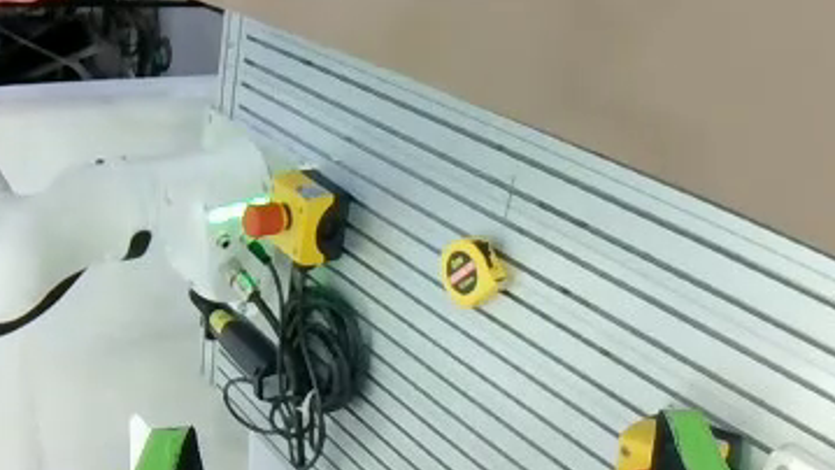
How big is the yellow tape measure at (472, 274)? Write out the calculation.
True size ≈ 6.0 cm
Endpoints: (456, 241), (486, 301)
Size in pixels = √((486 − 456)² + (301 − 241)²) = 67 px
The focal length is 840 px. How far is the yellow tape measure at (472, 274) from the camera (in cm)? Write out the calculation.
Depth = focal length × true size ÷ size in pixels = 840 × 6.0 ÷ 67 = 75.2 cm
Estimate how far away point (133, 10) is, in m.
3.189
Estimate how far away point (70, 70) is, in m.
3.307
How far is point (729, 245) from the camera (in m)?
0.559
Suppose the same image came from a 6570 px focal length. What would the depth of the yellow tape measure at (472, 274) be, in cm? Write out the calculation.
Depth = focal length × true size ÷ size in pixels = 6570 × 6.0 ÷ 67 = 588.4 cm
